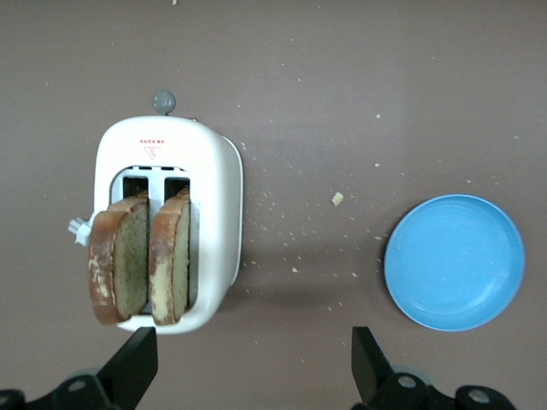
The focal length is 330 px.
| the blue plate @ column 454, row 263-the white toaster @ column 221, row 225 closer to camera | white toaster |
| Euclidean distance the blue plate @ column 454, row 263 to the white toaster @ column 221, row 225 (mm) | 361 |
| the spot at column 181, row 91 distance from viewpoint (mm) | 471 |
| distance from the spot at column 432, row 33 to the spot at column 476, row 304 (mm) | 399 |
